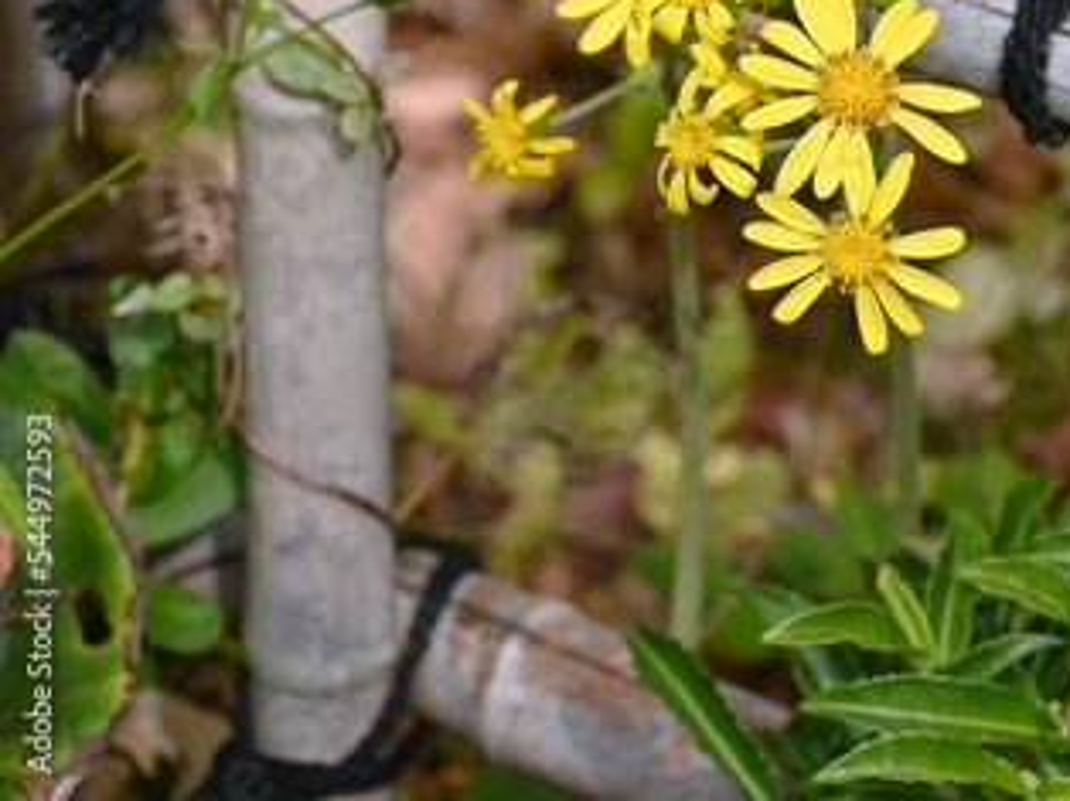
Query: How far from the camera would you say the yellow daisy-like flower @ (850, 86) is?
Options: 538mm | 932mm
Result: 932mm
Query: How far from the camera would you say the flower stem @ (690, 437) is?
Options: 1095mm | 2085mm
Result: 1095mm
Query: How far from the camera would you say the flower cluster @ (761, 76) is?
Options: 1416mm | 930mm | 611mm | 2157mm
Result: 930mm
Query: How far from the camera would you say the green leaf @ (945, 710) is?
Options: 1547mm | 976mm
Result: 976mm
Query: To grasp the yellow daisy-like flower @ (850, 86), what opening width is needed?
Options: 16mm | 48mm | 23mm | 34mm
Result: 48mm
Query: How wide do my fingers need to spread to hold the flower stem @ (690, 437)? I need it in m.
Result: 0.006m.
